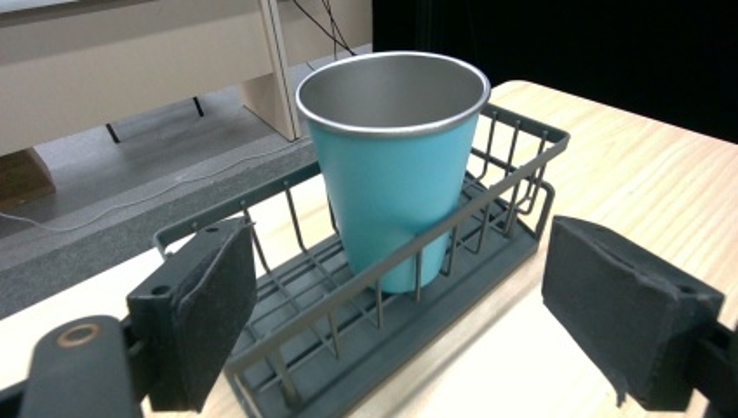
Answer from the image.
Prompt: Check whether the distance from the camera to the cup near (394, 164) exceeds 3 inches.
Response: Yes.

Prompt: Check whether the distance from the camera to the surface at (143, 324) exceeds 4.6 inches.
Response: No.

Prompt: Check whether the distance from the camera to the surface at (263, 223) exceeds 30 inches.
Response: No.

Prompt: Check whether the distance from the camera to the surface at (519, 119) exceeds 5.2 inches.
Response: Yes.

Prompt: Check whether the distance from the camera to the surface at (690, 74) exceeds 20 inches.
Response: Yes.

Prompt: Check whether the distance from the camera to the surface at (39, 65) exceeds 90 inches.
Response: No.

